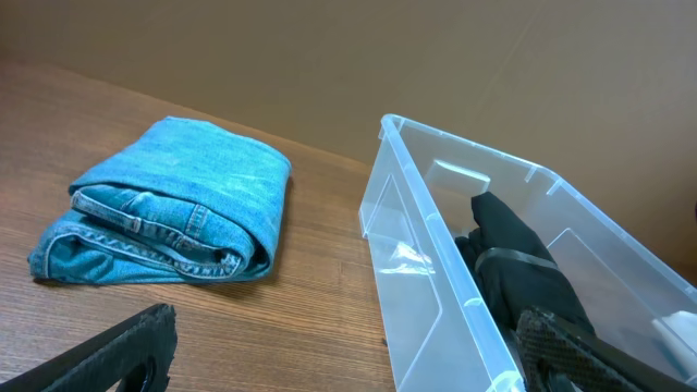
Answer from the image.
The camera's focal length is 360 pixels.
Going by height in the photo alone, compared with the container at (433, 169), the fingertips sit lower.
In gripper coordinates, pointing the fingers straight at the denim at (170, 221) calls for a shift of 14.4 cm to the left and 7.0 cm down.
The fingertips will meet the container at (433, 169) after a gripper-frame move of 11.2 cm to the right, 10.5 cm down and 37.6 cm forward.
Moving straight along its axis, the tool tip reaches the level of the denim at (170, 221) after 17.3 cm.
